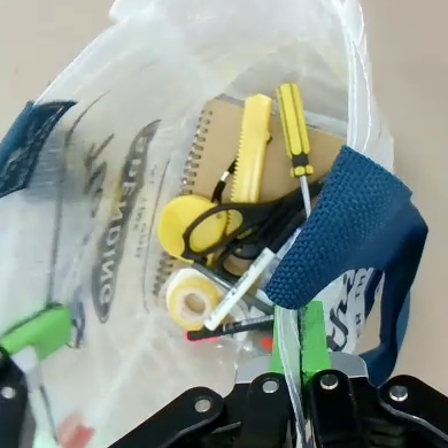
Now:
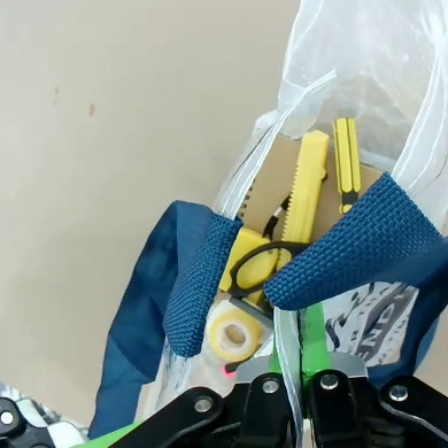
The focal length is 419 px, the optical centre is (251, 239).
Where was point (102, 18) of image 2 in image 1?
[59, 4]
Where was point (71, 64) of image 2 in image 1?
[30, 49]
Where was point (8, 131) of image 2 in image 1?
out of view
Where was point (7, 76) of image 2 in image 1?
out of view
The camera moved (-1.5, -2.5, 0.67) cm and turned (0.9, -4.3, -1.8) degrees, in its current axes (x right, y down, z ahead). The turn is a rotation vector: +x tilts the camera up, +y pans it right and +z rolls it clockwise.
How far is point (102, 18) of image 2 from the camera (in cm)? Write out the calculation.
Match in image 1: (59, 4)
Lens distortion: too large to triangulate
Depth ≈ 44.8 cm
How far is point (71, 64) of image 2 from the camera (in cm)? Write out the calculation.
Match in image 1: (30, 49)
Lens distortion: too large to triangulate
Depth ≈ 46.8 cm
